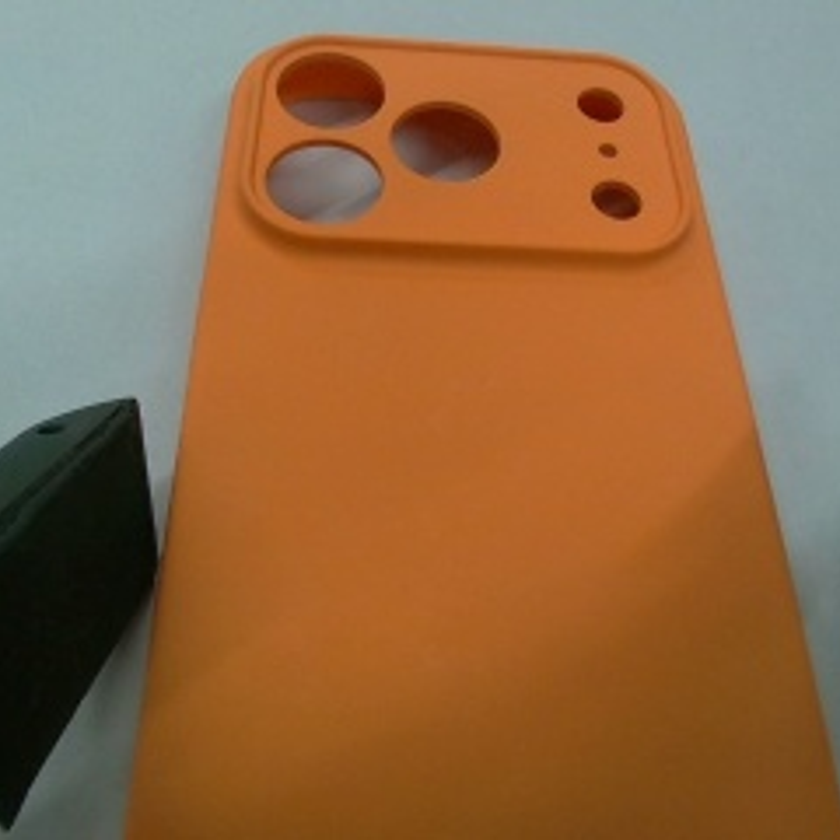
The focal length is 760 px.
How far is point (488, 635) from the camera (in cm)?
8.6
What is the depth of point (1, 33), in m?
0.138
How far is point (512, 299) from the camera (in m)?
0.106
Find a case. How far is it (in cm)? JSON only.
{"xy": [474, 526], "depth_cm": 9.1}
